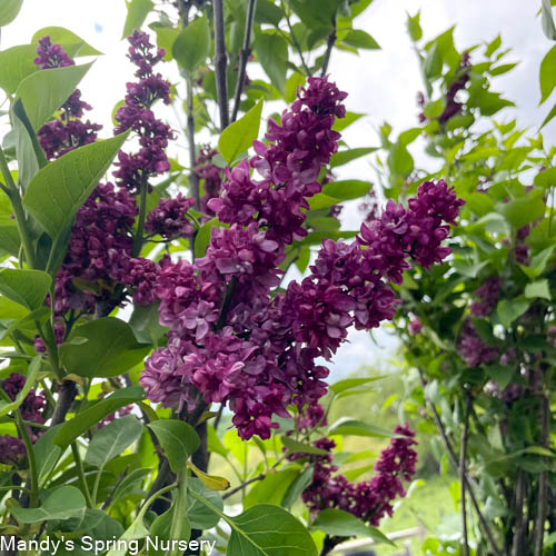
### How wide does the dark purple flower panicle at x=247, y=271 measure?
9.5 cm

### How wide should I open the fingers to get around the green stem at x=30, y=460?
0.5 cm

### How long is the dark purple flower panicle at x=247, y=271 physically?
17.8 cm

